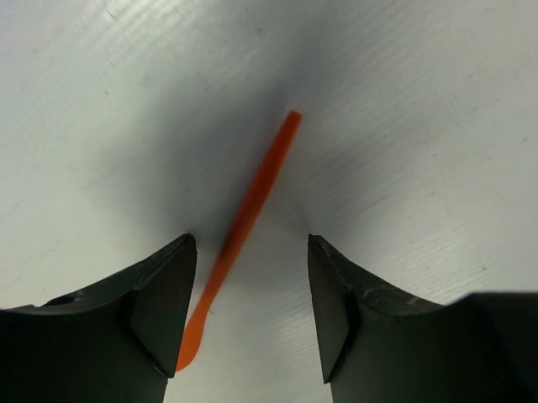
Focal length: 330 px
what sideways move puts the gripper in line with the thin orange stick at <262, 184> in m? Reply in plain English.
Close to 0.005 m right.

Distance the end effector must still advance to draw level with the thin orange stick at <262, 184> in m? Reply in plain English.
Something like 0.010 m.

